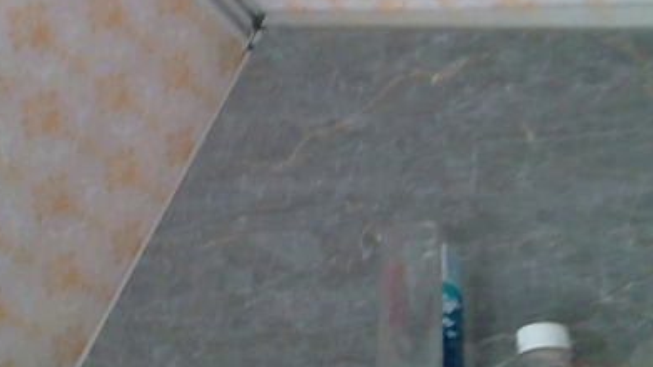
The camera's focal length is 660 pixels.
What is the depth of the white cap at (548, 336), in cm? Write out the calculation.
Real size: about 3.0 cm
Edge pixels: (516, 338), (567, 335)
Apparent size = sqrt((567 - 516)^2 + (338 - 335)^2) = 51 px
Depth = focal length * real size / apparent size = 660 * 3.0 / 51 = 38.8 cm
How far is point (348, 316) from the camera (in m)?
0.54
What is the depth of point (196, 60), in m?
0.84
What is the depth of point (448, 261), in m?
0.47
